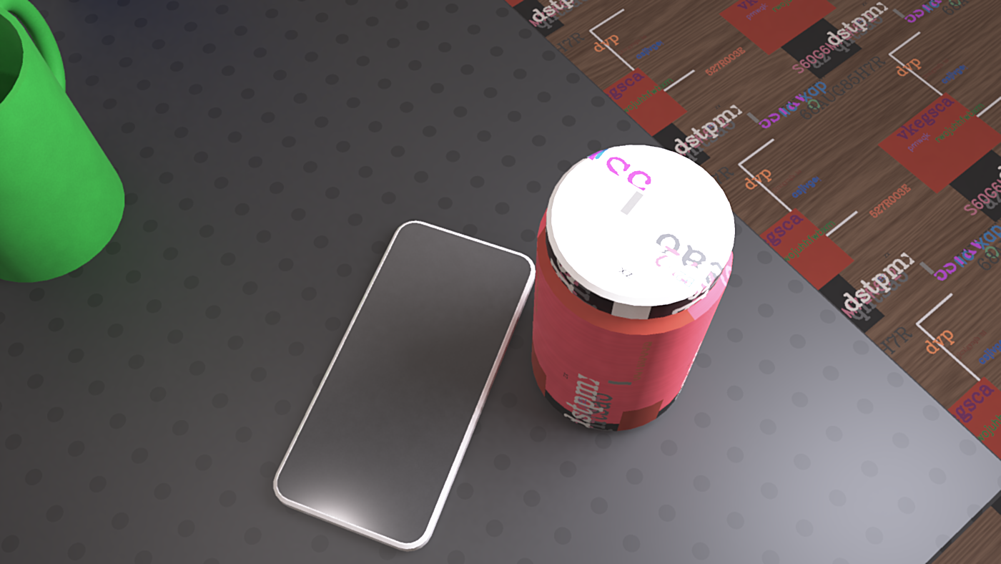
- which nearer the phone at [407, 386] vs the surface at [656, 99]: The phone at [407, 386]
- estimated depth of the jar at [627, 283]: 0.34 metres
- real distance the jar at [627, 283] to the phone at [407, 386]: 0.15 metres
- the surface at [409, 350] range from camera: 0.46 metres
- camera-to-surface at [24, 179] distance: 0.43 metres
